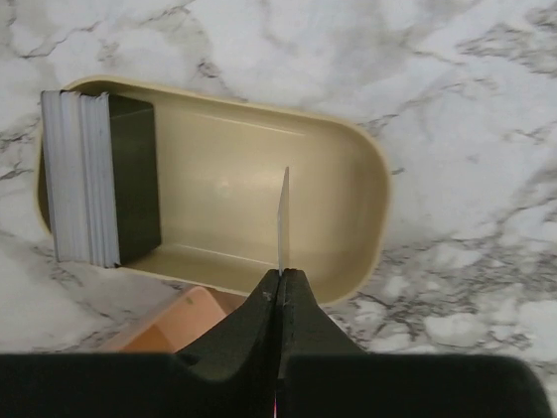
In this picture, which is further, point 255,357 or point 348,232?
point 348,232

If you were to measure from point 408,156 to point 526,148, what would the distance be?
0.229ft

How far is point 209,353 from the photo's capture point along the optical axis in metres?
0.076

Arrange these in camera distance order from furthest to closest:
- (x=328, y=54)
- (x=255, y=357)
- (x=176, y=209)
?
(x=176, y=209) → (x=328, y=54) → (x=255, y=357)

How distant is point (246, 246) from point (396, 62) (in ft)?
0.467

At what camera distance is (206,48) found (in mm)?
262

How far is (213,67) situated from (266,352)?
21.9 cm

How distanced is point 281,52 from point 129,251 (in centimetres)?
14.3

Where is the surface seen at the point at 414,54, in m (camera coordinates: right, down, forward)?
(0.079, -0.090, 0.248)

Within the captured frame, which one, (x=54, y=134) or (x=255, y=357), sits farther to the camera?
(x=54, y=134)

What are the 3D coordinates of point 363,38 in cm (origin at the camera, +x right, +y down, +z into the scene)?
(5.0, -9.9, 25.0)

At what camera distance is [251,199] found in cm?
26.9

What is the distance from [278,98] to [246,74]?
0.077 ft

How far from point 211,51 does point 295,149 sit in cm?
7.6

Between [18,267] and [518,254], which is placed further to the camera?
[18,267]

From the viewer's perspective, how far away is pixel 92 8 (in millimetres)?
266

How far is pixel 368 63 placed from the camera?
0.826 feet

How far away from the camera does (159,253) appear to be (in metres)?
0.265

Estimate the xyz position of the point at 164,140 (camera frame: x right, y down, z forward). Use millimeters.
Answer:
(-69, -42, 270)

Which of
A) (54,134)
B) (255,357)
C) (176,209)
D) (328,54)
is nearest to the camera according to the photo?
(255,357)

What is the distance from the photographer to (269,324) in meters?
0.094

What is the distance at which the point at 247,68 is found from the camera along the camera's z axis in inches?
10.25

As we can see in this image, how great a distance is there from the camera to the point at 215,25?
0.851 ft
